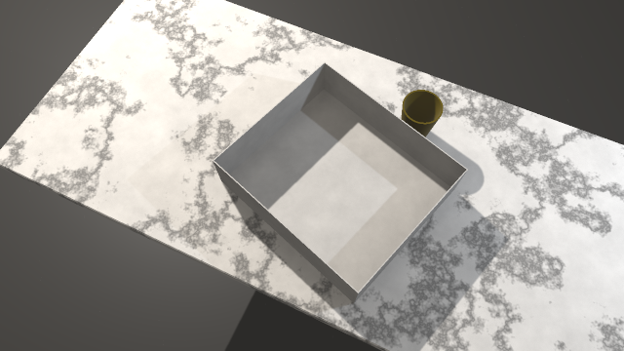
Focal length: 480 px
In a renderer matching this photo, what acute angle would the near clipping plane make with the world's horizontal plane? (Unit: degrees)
25°.
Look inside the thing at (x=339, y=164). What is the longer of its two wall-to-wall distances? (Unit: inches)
12.9 inches.
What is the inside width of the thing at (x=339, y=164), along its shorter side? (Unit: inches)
11.1 inches.
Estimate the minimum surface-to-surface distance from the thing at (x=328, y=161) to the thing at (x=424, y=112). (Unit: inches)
0.3 inches.
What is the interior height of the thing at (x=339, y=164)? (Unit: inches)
3.4 inches.
